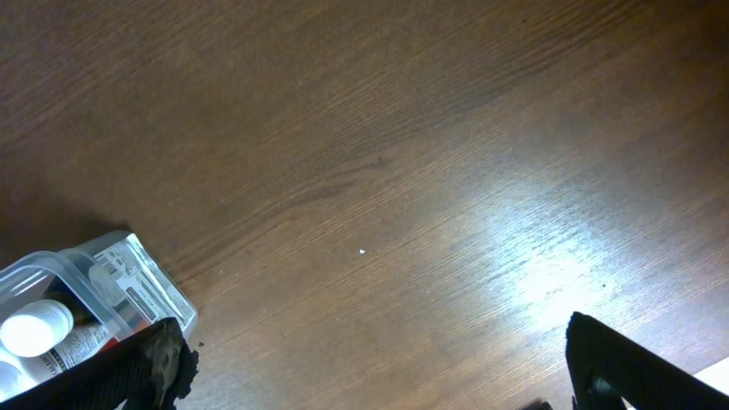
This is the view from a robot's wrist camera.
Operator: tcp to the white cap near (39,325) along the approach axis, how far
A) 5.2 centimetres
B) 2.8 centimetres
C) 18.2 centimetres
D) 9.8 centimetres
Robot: D) 9.8 centimetres
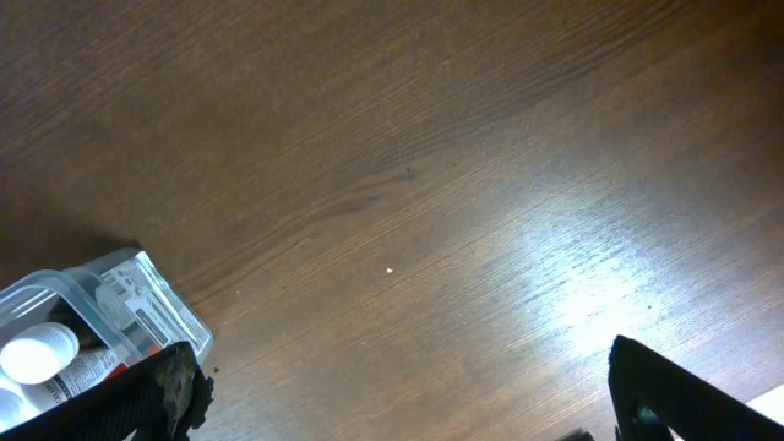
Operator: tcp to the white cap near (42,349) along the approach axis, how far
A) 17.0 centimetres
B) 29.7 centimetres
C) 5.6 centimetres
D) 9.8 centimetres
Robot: D) 9.8 centimetres
